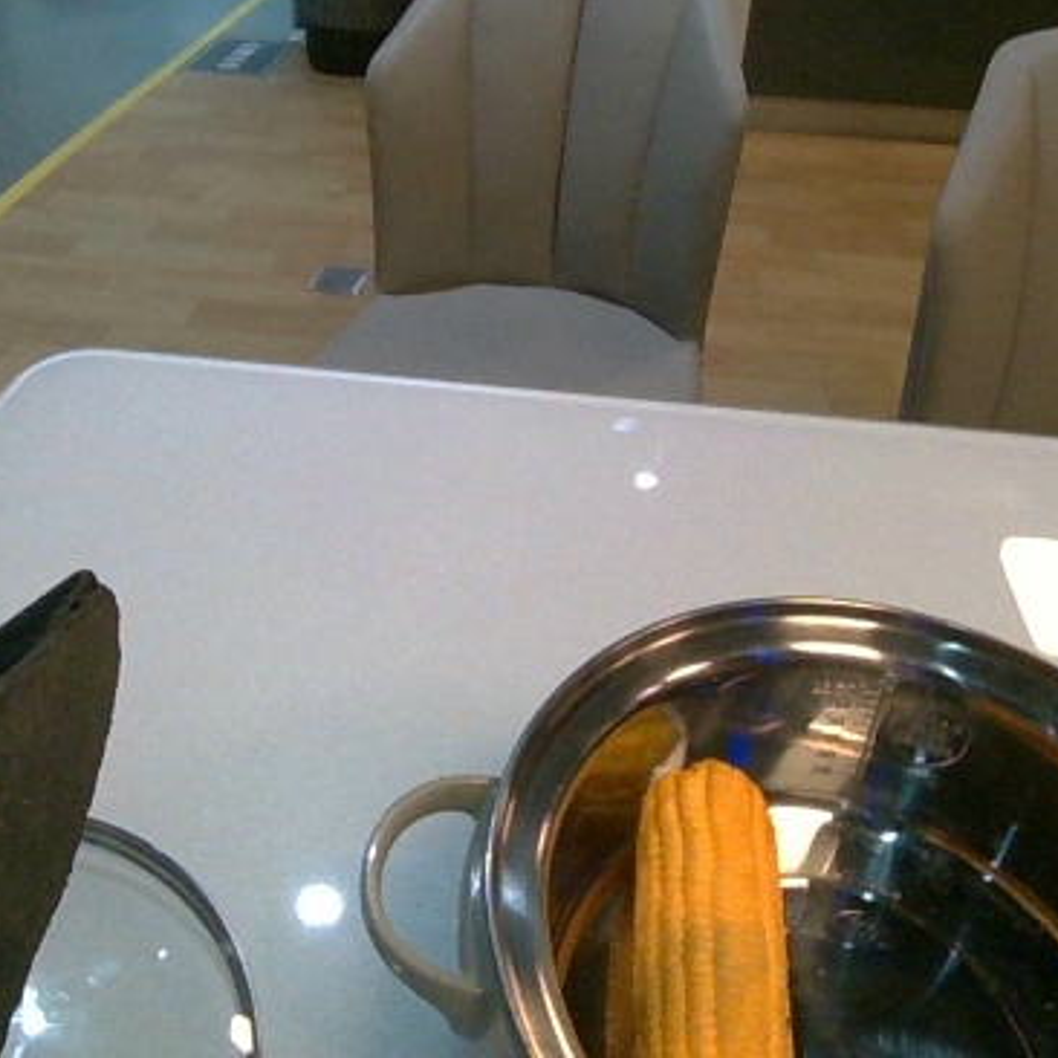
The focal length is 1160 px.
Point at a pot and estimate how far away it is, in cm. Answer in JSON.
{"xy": [515, 784], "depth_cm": 34.8}
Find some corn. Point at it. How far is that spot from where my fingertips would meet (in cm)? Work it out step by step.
Where the fingertips would meet: at (584, 625), depth ≈ 10.2 cm
Corn: at (709, 912), depth ≈ 34.0 cm
Ahead = object depth - fingertip depth = 34.0 - 10.2 = 23.8 cm
Right of the fingertips ≈ 5.8 cm
Down from the fingertips ≈ 13.5 cm
Distance = √(ahead² + right² + down²) = √(23.8² + 5.8² + 13.5²) = 28.0 cm
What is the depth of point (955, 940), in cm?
40.3
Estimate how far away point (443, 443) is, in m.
0.762
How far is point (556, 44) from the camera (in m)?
1.462
